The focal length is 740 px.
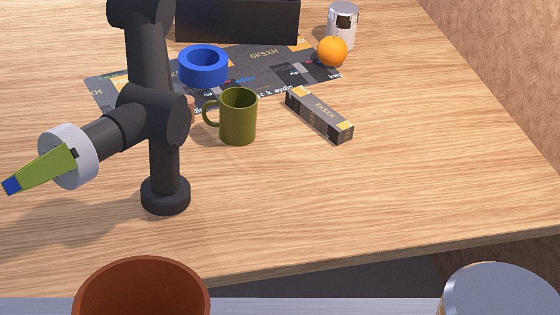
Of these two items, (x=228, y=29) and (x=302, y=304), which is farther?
(x=228, y=29)

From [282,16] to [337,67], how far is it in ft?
0.594

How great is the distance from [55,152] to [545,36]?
1.074m

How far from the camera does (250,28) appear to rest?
1812 millimetres

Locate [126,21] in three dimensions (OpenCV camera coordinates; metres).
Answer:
(-0.216, -0.191, 1.045)

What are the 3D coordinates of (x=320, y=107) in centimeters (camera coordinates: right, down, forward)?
(8.8, -10.8, 159.4)

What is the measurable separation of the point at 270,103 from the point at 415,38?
497 millimetres

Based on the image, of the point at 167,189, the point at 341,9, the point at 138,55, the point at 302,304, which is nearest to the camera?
the point at 302,304

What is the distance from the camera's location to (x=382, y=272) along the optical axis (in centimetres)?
212.9

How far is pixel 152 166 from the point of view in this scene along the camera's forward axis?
4.303 feet

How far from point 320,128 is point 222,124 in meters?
0.214

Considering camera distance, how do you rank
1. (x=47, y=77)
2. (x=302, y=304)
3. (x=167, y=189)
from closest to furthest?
(x=302, y=304)
(x=167, y=189)
(x=47, y=77)

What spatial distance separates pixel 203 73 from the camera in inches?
65.08

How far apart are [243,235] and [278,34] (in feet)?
2.178

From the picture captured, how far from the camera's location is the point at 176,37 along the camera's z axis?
181.5cm

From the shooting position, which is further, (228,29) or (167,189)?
(228,29)

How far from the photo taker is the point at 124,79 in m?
1.685

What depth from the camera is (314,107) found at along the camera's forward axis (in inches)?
62.70

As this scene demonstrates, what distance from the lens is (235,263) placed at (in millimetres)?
1284

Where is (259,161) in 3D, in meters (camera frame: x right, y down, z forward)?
(-0.041, 0.008, 1.498)

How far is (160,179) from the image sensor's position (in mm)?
1323

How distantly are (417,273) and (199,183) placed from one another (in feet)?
3.068

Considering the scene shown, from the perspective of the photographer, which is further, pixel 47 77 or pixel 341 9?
pixel 341 9
